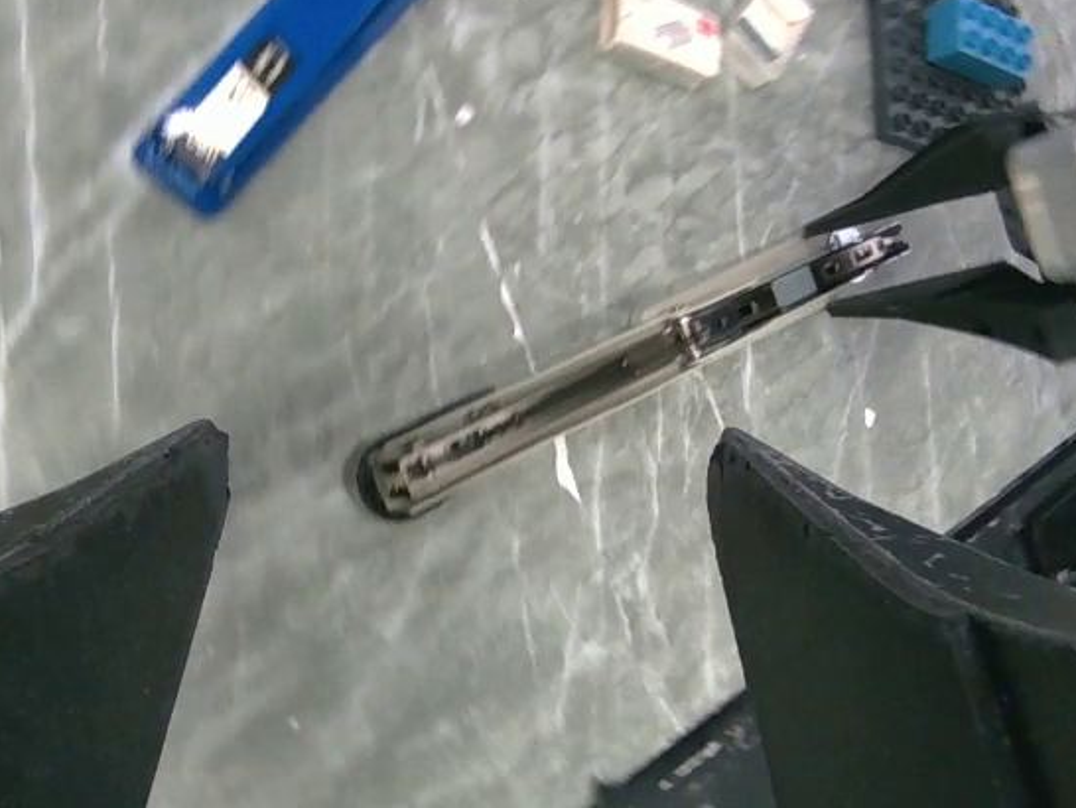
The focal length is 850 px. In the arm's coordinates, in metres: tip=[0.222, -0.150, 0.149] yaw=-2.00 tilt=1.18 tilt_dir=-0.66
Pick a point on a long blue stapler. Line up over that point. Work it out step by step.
Long blue stapler: at (337, 4)
Where the gripper would land: (267, 482)
Offset right in the picture ≈ -0.003 m
Offset up in the picture ≈ 0.137 m
Picture right, in the arm's axes = (cos(yaw), sin(yaw)) = (cos(-2.00), sin(-2.00)) = (-0.416, -0.909)
Picture up, in the arm's axes = (-sin(yaw), cos(yaw)) = (0.909, -0.416)
Move = offset right × picture right + offset up × picture up = -0.003 × (-0.416, -0.909) + 0.137 × (0.909, -0.416) = (0.126, -0.054) m
New position = tip + move = (0.222, -0.150) + (0.126, -0.054) = (0.348, -0.204) m
Distance to move = √(0.126² + (-0.054)²) = 0.137 m
Lined up already (within 0.02 m)? 0.137 ≥ 0.02, so no
